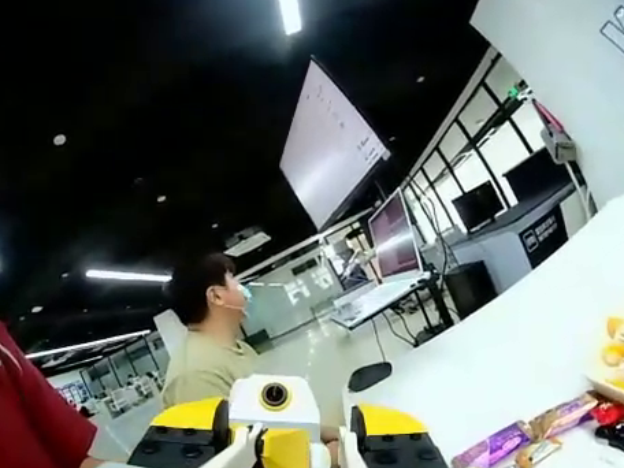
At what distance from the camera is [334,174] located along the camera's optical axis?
2.934 feet

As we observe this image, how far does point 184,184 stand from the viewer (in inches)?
111.31

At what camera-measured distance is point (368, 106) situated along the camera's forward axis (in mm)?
3190

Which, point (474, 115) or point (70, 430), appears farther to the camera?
point (474, 115)

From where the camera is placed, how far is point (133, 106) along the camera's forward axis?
5.442 ft

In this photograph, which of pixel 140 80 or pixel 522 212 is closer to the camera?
pixel 140 80

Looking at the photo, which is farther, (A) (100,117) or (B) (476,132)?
(B) (476,132)

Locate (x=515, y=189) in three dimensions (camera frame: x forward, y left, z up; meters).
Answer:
(3.075, -2.655, 0.677)

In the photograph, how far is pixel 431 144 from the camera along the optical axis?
466.3 cm

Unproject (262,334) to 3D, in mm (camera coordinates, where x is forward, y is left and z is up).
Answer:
(4440, 802, -1629)

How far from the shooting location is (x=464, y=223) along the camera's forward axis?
260.4 centimetres

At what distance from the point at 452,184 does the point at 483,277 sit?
2.832 meters

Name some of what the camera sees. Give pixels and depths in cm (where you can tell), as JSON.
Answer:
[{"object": "white table", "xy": [516, 356], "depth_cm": 32.4}, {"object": "hanging screen", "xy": [331, 143], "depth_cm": 82.6}, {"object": "seated person", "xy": [207, 334]}]

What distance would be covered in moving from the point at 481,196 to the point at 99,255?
4432mm

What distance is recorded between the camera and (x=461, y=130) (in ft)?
12.838

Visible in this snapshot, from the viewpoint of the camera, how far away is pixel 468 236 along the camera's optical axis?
8.820 feet

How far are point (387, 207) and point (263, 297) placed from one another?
13.136 ft

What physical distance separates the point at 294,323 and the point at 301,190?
3.617 meters
